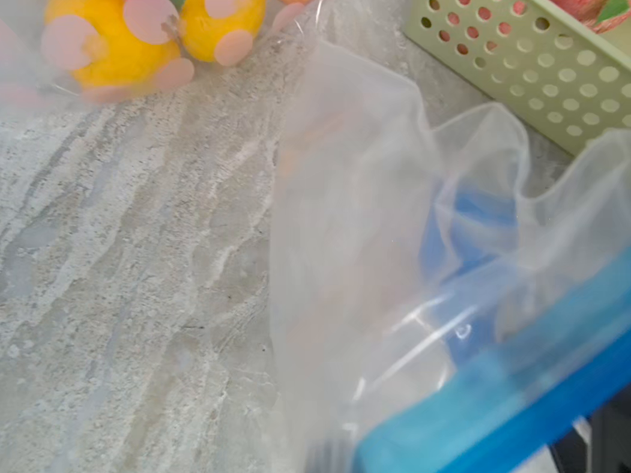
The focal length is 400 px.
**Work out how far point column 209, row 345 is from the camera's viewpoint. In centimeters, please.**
That's 22.6 centimeters.

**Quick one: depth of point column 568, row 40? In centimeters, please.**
Looks like 21.2 centimeters.

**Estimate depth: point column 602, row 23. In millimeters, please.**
Depth: 268 millimeters.

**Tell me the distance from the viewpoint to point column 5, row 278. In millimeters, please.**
Estimated at 224 millimeters.

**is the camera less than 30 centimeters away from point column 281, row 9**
Yep

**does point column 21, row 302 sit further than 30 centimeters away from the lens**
Nope

